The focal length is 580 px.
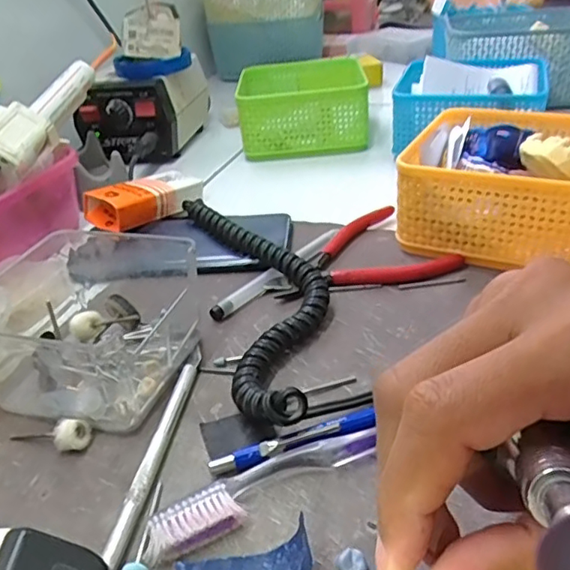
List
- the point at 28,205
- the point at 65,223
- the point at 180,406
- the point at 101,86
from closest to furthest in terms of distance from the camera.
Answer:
1. the point at 180,406
2. the point at 28,205
3. the point at 65,223
4. the point at 101,86

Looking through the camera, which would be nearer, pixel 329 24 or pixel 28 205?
pixel 28 205

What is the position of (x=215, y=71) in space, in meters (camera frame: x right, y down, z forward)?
(-0.104, -0.321, 0.871)

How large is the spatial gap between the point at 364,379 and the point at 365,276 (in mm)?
91

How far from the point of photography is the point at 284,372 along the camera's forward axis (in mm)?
312

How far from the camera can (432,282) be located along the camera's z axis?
0.368m

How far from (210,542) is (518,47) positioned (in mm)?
567

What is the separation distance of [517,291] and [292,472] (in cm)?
14.1

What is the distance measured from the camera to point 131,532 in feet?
0.757

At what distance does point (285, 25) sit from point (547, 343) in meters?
0.764

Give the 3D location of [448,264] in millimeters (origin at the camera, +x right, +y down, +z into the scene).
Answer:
(107, -13, 377)

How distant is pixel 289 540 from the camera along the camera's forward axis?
0.224 meters

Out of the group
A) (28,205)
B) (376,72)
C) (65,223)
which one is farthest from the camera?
(376,72)

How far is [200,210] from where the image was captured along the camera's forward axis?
1.445 ft

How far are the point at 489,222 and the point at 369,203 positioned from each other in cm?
25.3

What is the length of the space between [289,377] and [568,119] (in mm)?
291

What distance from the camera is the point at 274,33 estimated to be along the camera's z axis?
31.86 inches

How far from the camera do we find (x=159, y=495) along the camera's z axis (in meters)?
0.251

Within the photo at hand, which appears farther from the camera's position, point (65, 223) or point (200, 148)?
point (200, 148)

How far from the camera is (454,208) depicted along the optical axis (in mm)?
369

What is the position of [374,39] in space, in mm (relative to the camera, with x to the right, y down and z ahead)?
(139, -380, 895)

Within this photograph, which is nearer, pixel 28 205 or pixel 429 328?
pixel 429 328

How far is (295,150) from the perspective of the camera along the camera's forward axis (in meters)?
0.573
